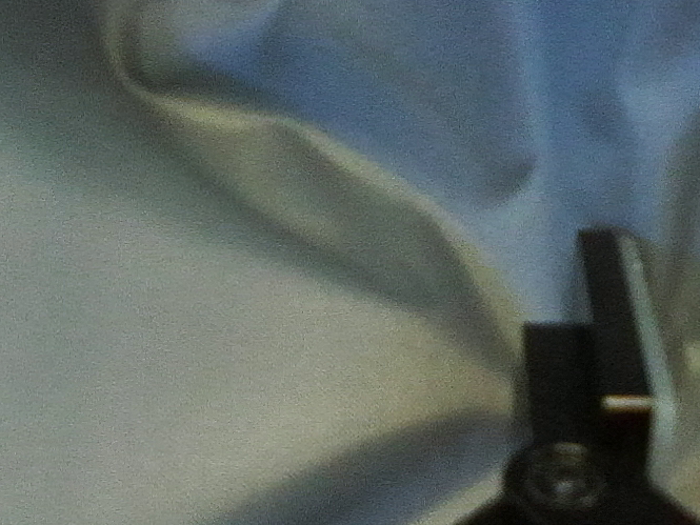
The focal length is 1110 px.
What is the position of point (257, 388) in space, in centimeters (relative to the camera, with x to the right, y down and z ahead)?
(-1.2, 1.7, 15.3)

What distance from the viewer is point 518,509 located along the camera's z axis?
10.0 centimetres

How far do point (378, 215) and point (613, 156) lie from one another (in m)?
0.034

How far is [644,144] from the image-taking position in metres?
0.143

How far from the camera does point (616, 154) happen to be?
14.6cm

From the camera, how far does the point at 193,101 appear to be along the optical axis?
16.1 cm

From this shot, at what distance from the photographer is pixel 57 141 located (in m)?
0.158

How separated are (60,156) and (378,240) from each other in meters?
0.045

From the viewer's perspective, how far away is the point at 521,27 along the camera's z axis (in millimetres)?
149

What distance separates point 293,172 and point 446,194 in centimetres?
2.2

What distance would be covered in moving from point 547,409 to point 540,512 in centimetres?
2.1

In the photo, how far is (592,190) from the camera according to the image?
0.489ft

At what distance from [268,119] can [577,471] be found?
0.250ft

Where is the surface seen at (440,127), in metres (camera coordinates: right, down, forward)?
(0.013, -0.019, 0.155)

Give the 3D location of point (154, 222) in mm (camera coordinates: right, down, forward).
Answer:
(-27, -6, 160)

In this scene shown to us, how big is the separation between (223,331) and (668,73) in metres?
0.070

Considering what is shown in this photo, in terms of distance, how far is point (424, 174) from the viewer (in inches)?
6.23

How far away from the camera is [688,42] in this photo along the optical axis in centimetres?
13.6
